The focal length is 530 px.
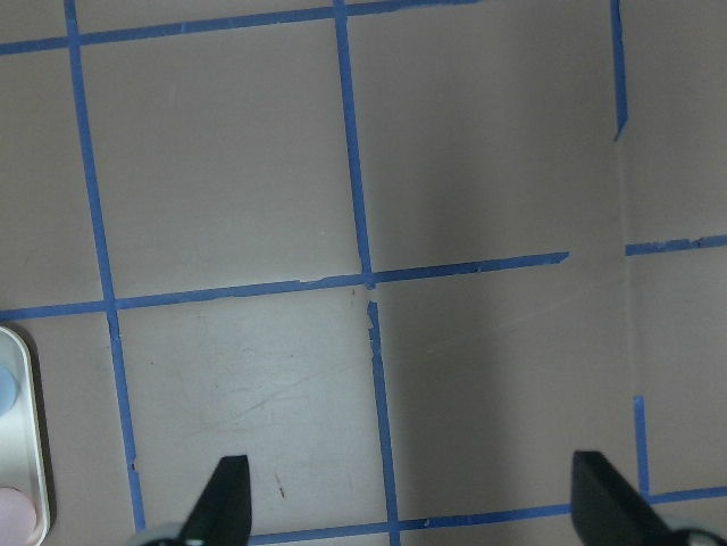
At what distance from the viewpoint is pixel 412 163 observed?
1.568ft

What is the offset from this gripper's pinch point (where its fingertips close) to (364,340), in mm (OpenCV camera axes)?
(-16, 5, 330)

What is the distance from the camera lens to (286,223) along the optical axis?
18.97 inches

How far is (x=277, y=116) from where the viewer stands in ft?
1.55

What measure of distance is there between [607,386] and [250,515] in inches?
17.07

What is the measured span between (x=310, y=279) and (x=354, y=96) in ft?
0.56

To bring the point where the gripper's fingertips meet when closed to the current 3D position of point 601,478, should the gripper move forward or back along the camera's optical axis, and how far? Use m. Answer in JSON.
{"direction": "back", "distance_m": 0.032}

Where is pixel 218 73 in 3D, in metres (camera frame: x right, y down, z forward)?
(-0.134, -0.178, 0.471)

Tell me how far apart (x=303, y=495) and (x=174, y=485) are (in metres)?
0.12

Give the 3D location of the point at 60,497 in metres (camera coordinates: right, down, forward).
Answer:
(-0.294, 0.215, 0.500)

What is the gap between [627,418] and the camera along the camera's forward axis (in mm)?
497

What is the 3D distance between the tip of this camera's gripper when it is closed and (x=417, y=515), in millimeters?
386

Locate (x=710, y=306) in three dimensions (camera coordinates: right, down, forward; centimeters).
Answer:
(32.0, 3.2, 49.0)

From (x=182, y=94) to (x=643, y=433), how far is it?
531mm

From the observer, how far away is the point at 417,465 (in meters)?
0.50

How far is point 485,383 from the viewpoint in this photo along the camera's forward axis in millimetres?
494

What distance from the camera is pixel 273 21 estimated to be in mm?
468

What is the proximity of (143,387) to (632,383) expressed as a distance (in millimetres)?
459

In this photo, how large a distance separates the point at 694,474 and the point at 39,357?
24.87 inches

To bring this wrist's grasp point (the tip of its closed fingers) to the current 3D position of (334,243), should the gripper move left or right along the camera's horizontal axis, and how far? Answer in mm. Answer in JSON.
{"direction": "left", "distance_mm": 43}

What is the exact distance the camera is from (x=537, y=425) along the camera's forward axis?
49.7cm

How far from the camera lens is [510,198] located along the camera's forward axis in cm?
48.1
